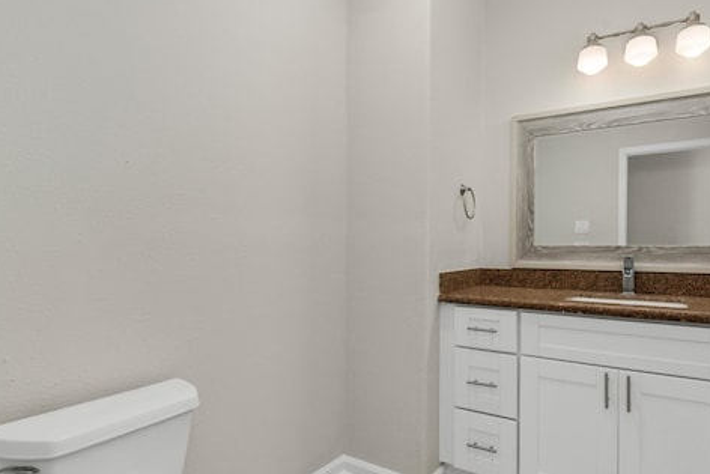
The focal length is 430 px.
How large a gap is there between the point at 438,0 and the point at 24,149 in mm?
1649

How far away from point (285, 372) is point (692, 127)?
2.10 metres

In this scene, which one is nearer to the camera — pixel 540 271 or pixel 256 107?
pixel 256 107

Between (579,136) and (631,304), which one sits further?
(579,136)

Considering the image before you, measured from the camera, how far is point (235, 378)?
1605 millimetres

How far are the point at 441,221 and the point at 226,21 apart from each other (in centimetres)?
115

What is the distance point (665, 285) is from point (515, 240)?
73cm

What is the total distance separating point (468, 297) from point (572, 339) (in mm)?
445

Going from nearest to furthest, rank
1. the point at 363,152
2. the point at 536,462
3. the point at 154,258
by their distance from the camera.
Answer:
the point at 154,258 → the point at 536,462 → the point at 363,152

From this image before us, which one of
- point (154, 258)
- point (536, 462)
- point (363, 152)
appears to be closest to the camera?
point (154, 258)

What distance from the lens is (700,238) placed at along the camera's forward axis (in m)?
1.78

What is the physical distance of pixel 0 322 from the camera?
1.11m

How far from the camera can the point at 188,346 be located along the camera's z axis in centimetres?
147

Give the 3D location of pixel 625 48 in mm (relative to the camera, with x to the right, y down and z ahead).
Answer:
(1289, -896, 1920)

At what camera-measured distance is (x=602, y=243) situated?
201 centimetres

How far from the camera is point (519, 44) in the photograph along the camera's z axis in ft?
7.43

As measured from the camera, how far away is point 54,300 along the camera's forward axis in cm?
119

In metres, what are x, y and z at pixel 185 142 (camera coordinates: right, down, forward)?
(-0.54, -0.31, 1.47)

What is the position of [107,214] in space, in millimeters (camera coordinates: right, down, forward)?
(-680, -62, 1286)

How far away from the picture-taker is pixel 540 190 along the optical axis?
2189 millimetres

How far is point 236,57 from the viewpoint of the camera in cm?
163

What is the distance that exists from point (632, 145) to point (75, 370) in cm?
233
